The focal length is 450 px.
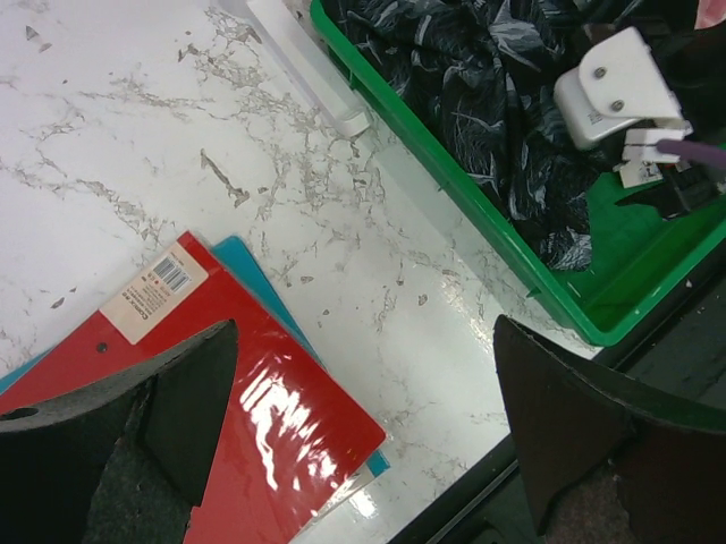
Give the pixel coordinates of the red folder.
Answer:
(229, 421)

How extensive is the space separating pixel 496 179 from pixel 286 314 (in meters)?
0.206

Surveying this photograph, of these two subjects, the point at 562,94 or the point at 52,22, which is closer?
the point at 562,94

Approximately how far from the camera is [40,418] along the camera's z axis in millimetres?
70

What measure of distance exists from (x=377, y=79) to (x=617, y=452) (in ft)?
1.118

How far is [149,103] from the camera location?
0.401 m

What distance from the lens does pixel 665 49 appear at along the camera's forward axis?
26.0cm

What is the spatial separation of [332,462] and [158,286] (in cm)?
19.8

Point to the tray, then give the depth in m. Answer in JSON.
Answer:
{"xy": [454, 187], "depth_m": 0.368}

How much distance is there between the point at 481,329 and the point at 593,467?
1.059 ft

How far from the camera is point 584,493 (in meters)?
0.086

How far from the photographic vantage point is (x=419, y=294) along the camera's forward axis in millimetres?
399

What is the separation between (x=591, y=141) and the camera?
0.233 meters

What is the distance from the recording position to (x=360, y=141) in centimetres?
41.4

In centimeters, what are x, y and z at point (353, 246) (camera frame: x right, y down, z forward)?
(-1.5, -2.5, 39.9)

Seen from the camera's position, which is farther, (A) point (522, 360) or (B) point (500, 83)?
(B) point (500, 83)

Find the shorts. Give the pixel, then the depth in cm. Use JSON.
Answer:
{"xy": [489, 102], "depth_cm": 35.4}

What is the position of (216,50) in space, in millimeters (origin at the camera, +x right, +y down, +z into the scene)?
(-144, -210, 414)

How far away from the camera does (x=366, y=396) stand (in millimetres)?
382

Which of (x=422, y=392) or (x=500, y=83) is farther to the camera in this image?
(x=422, y=392)
